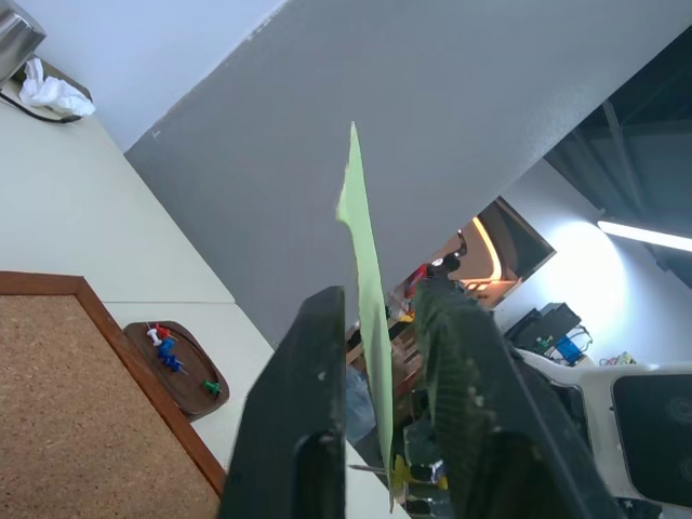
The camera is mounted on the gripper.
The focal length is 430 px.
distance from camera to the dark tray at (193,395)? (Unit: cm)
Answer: 33.0 cm
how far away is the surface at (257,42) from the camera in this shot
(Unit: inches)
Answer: 30.9 in
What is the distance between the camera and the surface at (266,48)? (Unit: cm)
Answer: 78.8 cm
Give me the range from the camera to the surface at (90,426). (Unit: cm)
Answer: 22.4 cm
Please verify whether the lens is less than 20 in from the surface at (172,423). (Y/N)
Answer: Y
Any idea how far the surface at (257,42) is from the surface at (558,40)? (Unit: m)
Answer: 0.591 m
